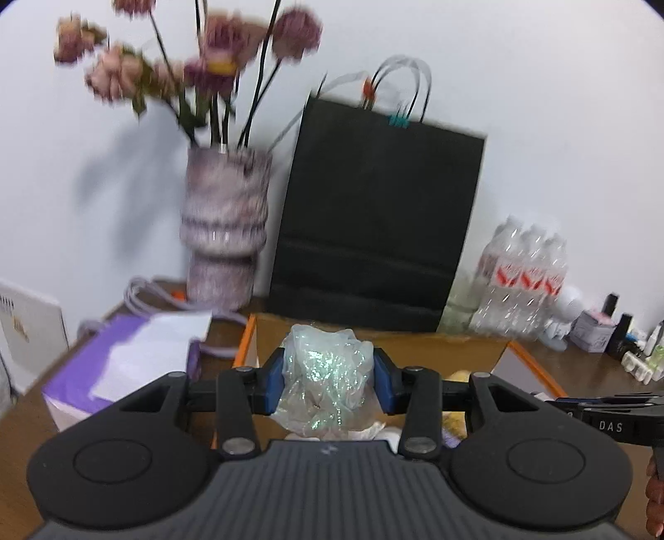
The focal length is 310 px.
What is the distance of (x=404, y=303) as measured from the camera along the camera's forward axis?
0.440 metres

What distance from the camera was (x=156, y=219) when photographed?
0.509m

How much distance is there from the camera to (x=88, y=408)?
6.02 inches

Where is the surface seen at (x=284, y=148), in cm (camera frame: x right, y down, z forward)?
(-7.2, -21.0, 46.2)

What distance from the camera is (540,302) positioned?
1.698 ft

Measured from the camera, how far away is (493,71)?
0.412 meters

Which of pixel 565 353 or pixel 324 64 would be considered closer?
pixel 324 64

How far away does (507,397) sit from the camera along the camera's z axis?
0.079 meters

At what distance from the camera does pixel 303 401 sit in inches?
5.04

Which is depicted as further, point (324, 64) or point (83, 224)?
point (83, 224)

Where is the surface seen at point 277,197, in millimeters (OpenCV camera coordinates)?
(-84, -133, 485)

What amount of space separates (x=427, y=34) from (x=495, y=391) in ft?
1.867

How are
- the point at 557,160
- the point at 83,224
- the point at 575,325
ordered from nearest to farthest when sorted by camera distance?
the point at 557,160
the point at 83,224
the point at 575,325

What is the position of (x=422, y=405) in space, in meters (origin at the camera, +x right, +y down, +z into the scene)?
(0.025, 0.034, 0.077)

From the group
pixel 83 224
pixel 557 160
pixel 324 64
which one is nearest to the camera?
pixel 324 64

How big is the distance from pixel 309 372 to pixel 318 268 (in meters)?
0.298

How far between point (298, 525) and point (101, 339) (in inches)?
10.52

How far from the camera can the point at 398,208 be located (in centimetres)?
39.9

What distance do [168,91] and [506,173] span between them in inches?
22.21

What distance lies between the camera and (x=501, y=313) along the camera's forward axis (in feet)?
1.726

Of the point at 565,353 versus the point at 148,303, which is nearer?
the point at 148,303

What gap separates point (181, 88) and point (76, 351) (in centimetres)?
36.4

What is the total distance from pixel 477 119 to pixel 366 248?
0.322m
